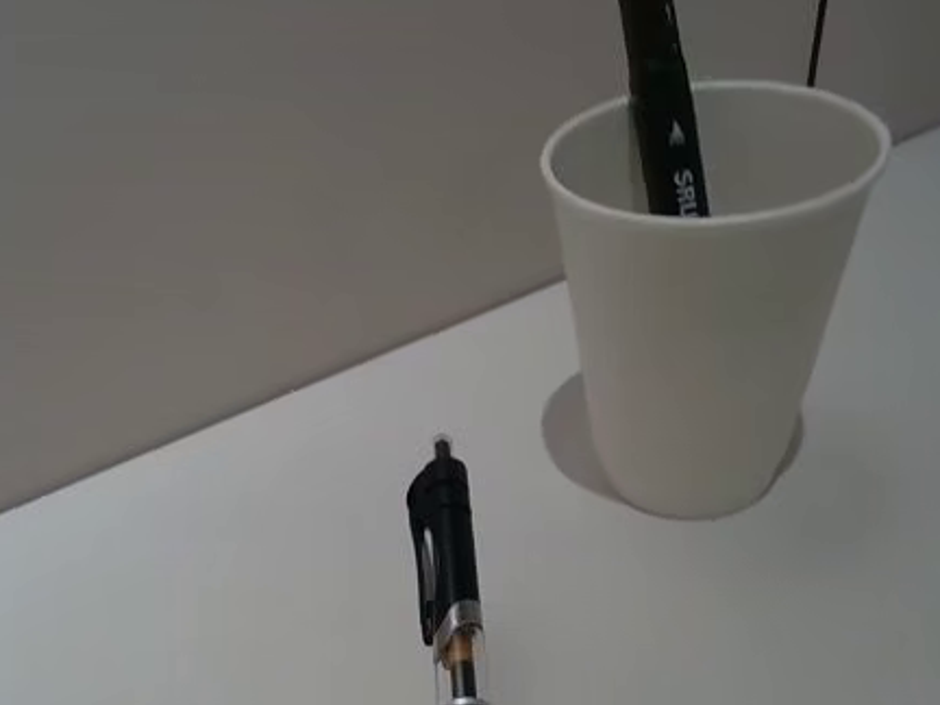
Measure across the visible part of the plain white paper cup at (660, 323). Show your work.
True span ≈ 13.4 cm
Endpoints: (607, 487), (739, 82)
Span in pixels = √((739 − 607)² + (487 − 82)²) = 426 px
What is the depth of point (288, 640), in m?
0.27
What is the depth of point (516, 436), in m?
0.33
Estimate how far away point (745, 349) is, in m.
0.23
